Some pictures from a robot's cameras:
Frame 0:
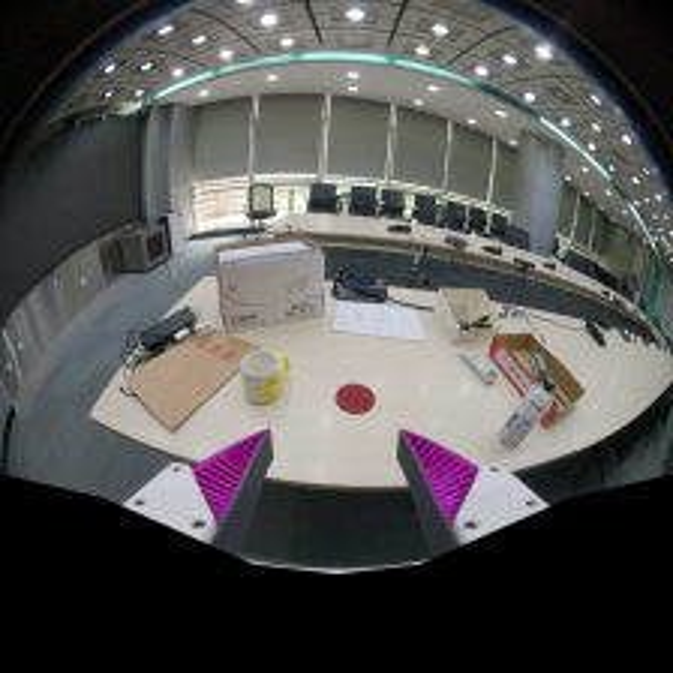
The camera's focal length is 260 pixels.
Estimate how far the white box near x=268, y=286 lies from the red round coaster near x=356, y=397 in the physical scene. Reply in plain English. The direct distance between the red round coaster near x=356, y=397 and the white box near x=268, y=286 works out to 39.2 centimetres.
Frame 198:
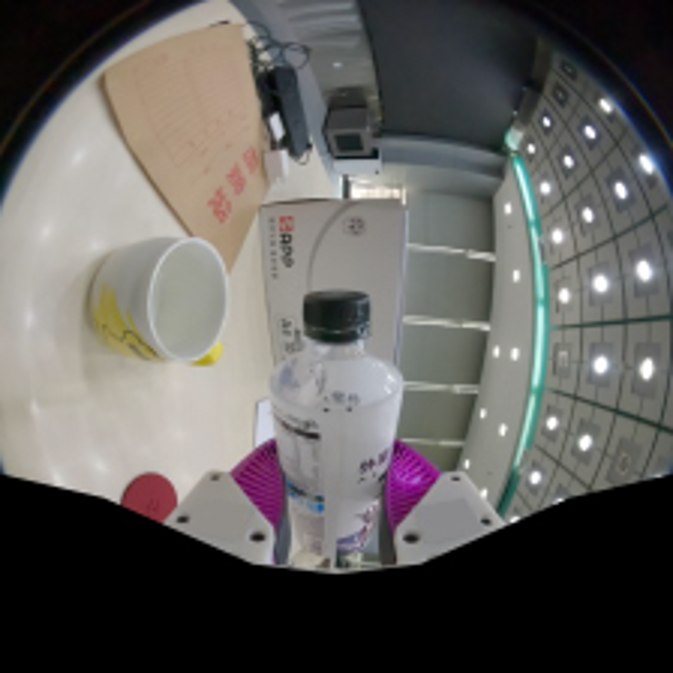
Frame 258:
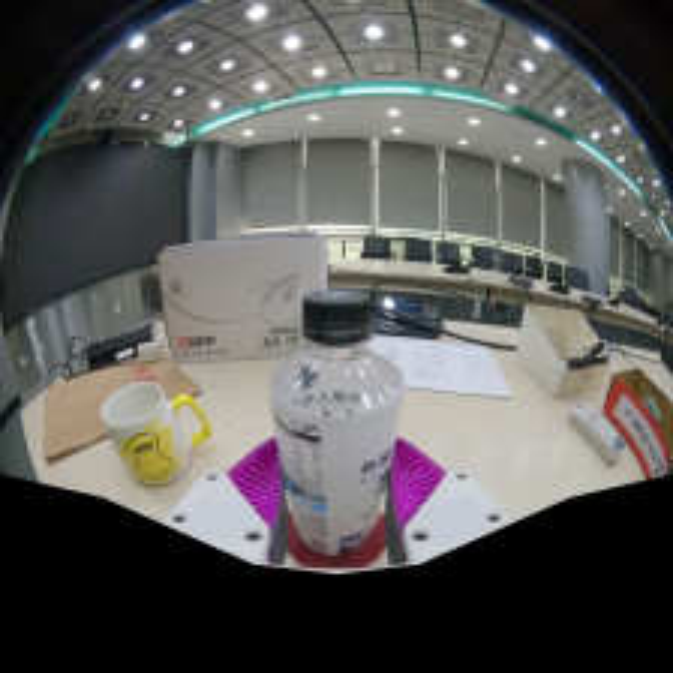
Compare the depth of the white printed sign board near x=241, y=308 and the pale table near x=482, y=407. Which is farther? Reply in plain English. In terms of distance to the camera, between the white printed sign board near x=241, y=308 and the pale table near x=482, y=407 the larger belongs to the white printed sign board.
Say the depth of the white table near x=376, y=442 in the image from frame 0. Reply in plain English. The distance between the lens and the white table near x=376, y=442 in the image from frame 0 is 49.2 centimetres.
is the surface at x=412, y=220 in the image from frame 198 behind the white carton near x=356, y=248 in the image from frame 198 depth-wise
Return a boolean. true
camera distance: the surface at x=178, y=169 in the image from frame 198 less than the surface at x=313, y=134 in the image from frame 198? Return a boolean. true
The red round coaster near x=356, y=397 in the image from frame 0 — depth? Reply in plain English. The image puts the red round coaster near x=356, y=397 in the image from frame 0 at a depth of 59.1 centimetres.
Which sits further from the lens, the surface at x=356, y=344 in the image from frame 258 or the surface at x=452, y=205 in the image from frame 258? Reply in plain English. Looking at the surface at x=452, y=205 in the image from frame 258 and the surface at x=356, y=344 in the image from frame 258, the one further back is the surface at x=452, y=205 in the image from frame 258.
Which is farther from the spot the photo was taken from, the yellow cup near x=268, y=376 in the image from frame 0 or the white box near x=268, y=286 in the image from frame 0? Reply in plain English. Of the two, the yellow cup near x=268, y=376 in the image from frame 0 and the white box near x=268, y=286 in the image from frame 0, the farther is the white box.
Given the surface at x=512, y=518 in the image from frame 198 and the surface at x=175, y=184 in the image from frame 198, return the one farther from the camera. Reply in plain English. Between the surface at x=512, y=518 in the image from frame 198 and the surface at x=175, y=184 in the image from frame 198, the greater distance from the camera belongs to the surface at x=512, y=518 in the image from frame 198.
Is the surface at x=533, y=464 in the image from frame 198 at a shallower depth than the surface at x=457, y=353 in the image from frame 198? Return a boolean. true
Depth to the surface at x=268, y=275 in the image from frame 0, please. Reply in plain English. Seen from the camera, the surface at x=268, y=275 in the image from frame 0 lies at a depth of 70.2 centimetres.
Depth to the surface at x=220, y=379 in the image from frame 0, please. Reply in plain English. Measured from the camera, the surface at x=220, y=379 in the image from frame 0 is 59.4 centimetres away.
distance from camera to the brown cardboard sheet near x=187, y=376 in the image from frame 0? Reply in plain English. The range from the camera to the brown cardboard sheet near x=187, y=376 in the image from frame 0 is 58.4 centimetres.
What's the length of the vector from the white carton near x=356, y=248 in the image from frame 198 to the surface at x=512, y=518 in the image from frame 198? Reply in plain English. Between the white carton near x=356, y=248 in the image from frame 198 and the surface at x=512, y=518 in the image from frame 198, the distance is 394.8 centimetres.
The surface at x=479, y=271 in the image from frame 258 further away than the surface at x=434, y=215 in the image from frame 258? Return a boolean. false
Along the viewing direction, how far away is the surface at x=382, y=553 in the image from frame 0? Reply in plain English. Along the camera's viewing axis, the surface at x=382, y=553 in the image from frame 0 is 86.0 centimetres out.
